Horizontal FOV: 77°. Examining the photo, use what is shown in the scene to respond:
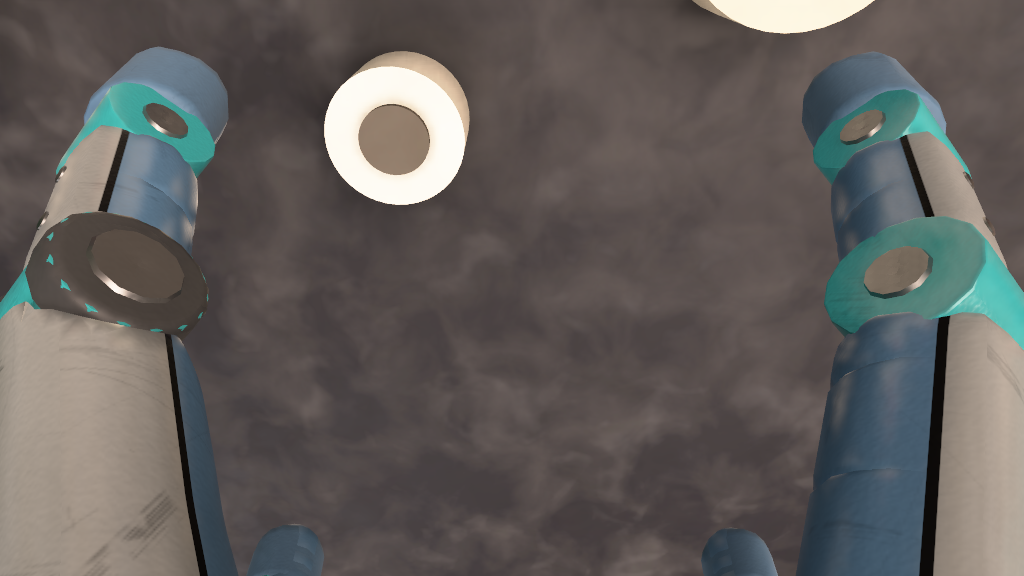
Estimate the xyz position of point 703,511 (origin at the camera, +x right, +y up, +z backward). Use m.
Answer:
(0.132, -0.154, -0.441)

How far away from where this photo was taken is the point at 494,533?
1.478ft

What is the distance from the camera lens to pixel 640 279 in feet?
1.16

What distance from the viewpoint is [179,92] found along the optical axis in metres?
0.09

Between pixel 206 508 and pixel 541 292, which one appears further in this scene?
pixel 541 292

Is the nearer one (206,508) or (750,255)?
(206,508)

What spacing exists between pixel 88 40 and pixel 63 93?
0.100 ft

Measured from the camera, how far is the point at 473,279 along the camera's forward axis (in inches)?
13.85

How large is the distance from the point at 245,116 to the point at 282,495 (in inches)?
10.07

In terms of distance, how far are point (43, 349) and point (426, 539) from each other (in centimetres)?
43.7

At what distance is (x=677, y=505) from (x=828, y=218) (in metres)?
0.22

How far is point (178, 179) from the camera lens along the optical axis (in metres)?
0.07

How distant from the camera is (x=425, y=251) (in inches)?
13.52

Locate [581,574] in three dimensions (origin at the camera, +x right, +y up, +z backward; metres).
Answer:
(0.051, -0.211, -0.472)

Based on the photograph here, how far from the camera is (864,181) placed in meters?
0.07

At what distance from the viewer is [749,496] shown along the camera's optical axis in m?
0.43

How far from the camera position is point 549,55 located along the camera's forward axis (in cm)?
29.5

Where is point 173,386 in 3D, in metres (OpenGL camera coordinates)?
(-0.029, -0.009, -0.055)

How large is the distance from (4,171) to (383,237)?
0.19m

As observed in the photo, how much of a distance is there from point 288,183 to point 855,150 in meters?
0.29

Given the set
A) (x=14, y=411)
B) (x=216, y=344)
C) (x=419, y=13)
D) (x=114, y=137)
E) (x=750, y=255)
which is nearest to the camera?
(x=14, y=411)

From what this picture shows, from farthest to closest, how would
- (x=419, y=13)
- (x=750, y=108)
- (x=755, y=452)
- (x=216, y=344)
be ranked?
(x=755, y=452) > (x=216, y=344) > (x=750, y=108) > (x=419, y=13)

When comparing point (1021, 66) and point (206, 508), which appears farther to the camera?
point (1021, 66)
